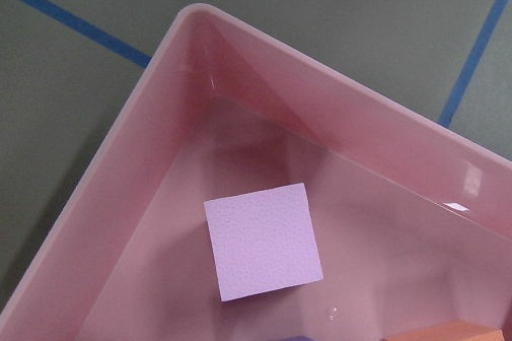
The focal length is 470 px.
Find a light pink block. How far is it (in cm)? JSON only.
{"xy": [262, 237], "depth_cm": 27.8}
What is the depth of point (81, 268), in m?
0.281
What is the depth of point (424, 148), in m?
0.294
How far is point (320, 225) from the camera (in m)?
0.359
